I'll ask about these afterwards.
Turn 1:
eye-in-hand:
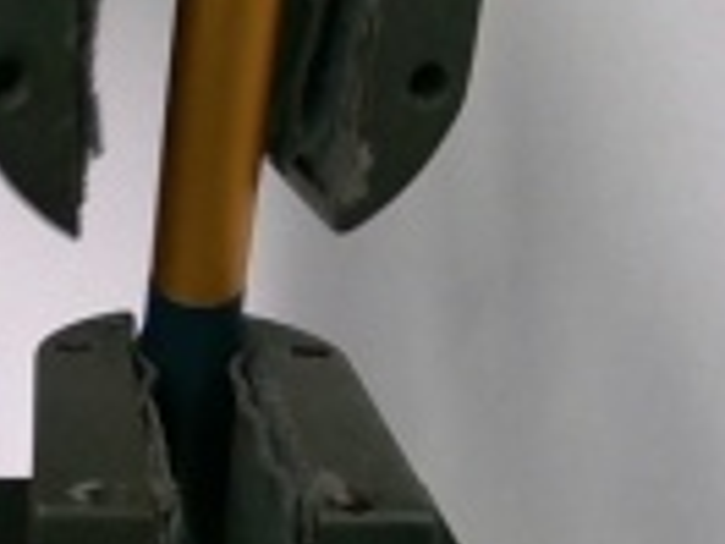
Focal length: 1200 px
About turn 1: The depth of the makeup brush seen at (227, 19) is 8.6 cm.
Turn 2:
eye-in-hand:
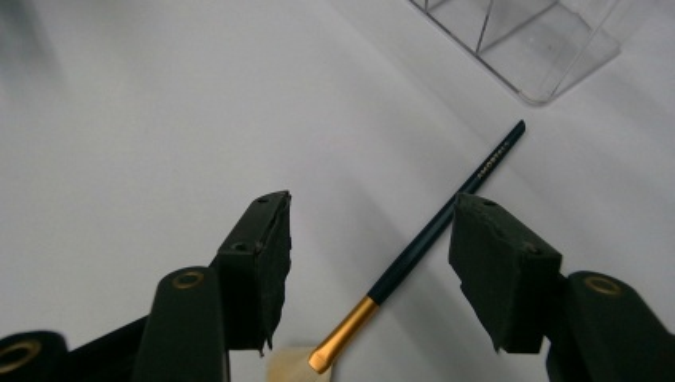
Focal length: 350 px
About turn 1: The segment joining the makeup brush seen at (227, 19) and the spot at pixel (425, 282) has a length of 13.3 cm.
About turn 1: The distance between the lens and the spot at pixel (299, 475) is 8.3 cm.
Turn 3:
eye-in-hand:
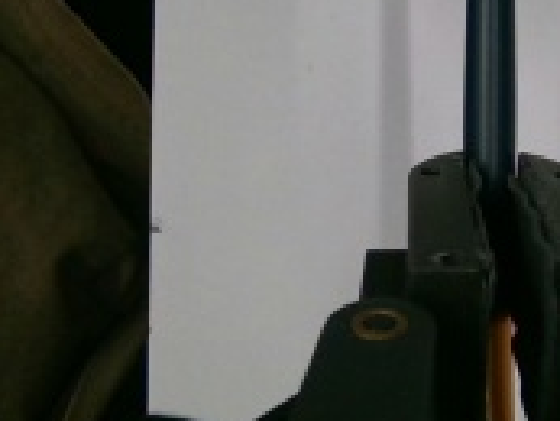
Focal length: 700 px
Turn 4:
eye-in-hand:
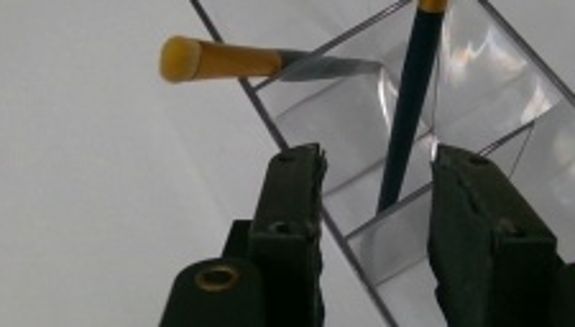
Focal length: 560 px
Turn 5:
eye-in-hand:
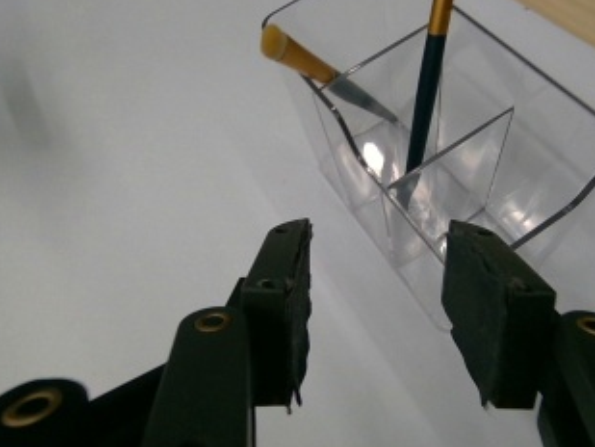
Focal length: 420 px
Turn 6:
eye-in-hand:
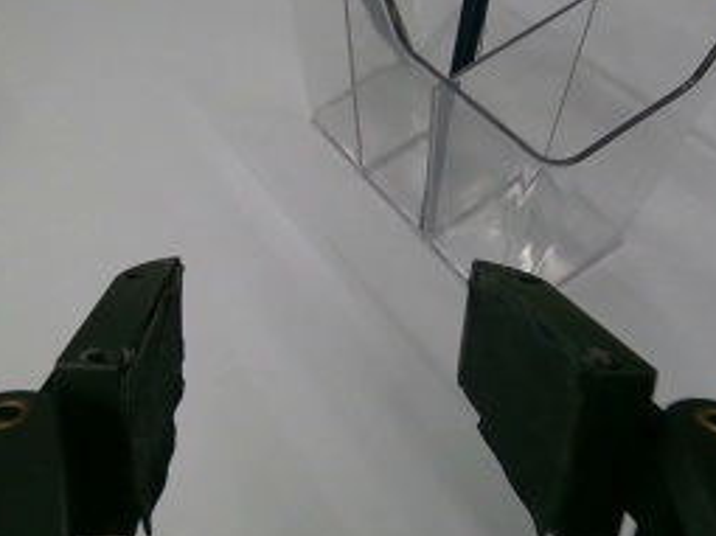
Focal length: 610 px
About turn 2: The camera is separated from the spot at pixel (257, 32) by 21.2 cm.
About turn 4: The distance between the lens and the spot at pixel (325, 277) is 21.5 cm.
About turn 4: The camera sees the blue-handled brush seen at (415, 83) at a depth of 15.1 cm.
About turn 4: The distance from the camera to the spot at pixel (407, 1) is 14.1 cm.
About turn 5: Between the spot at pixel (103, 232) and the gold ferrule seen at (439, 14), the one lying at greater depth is the spot at pixel (103, 232).
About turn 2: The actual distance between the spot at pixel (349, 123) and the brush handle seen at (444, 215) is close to 6.7 cm.
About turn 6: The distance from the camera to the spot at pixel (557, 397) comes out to 7.9 cm.
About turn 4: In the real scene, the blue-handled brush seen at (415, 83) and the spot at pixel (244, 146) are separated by 10.7 cm, point to point.
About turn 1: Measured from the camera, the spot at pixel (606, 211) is 23.1 cm away.
